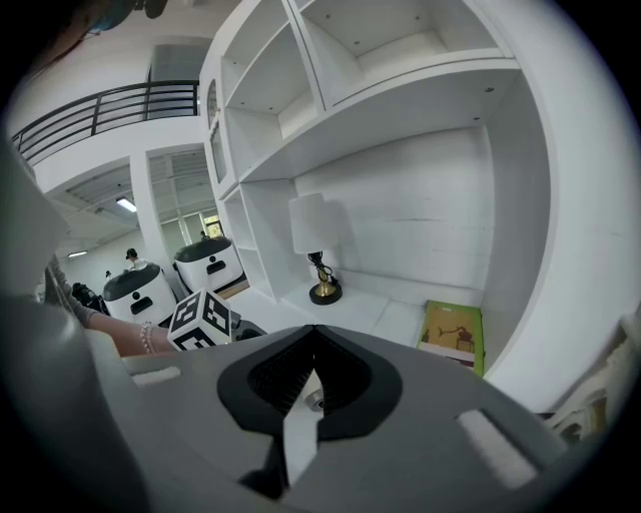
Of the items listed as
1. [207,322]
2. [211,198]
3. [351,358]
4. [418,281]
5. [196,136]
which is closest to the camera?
[351,358]

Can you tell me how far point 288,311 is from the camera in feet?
1.831

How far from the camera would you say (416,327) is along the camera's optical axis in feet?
1.179

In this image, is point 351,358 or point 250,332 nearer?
point 351,358

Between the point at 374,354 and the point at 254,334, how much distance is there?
0.902 feet

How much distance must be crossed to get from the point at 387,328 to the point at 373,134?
0.503 m

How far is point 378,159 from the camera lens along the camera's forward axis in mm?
386

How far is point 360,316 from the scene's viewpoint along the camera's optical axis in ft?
1.470

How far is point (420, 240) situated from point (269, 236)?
52.2 cm

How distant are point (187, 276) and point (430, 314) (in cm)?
152.5

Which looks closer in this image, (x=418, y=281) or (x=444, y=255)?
(x=444, y=255)

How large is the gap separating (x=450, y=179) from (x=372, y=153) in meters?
0.229

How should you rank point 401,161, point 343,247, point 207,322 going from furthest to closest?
point 343,247, point 401,161, point 207,322

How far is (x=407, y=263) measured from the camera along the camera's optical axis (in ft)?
1.444

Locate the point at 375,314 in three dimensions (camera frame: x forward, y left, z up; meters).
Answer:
(0.440, -0.173, -0.187)

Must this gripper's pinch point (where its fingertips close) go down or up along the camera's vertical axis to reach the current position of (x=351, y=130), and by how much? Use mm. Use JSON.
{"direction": "up", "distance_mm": 307}

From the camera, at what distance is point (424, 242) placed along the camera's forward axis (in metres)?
0.387

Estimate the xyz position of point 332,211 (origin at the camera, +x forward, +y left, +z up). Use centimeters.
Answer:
(56.8, -4.8, 16.3)

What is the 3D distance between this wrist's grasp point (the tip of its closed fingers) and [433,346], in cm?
34.3

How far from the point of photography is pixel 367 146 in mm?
371

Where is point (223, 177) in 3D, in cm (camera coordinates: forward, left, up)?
(53.4, 40.1, 32.1)

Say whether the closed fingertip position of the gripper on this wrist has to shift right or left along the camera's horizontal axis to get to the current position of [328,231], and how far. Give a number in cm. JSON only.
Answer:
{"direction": "right", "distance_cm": 3.3}

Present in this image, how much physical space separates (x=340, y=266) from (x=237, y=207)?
58.5 centimetres

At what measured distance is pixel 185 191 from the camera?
300.1cm

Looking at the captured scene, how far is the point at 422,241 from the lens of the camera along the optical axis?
38.9 cm

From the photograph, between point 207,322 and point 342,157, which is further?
point 342,157

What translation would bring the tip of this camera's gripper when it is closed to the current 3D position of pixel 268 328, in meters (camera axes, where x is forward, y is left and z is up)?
(0.380, 0.170, -0.206)
